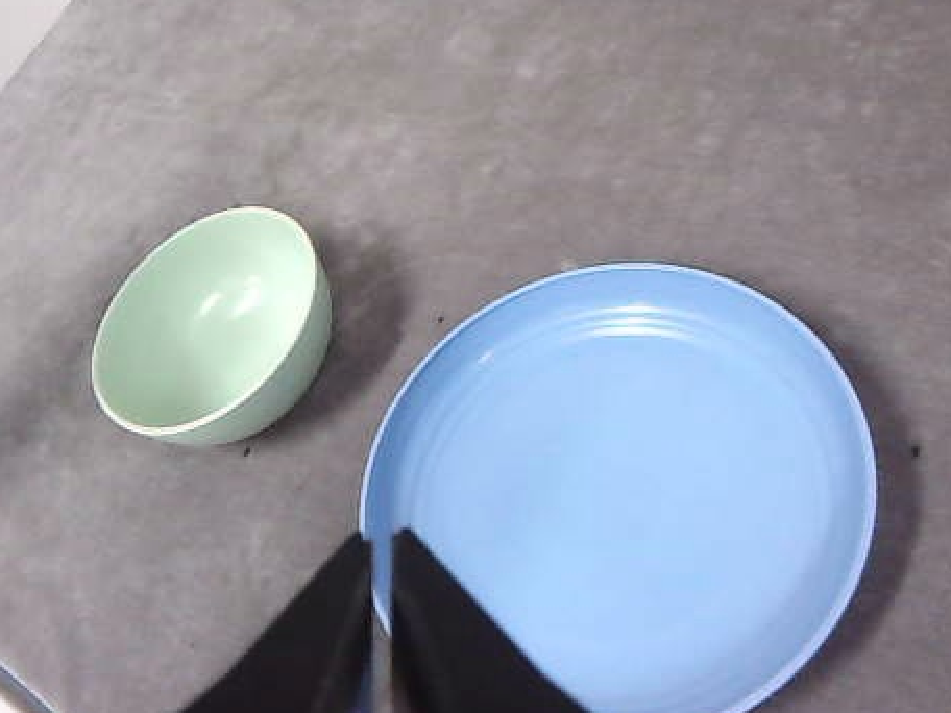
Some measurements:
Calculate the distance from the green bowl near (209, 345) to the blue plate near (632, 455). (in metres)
0.259 metres.
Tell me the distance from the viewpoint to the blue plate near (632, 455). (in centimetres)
38.3 centimetres.
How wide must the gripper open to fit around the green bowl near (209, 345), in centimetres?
13.3 centimetres.
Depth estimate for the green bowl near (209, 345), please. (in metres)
0.541 metres.
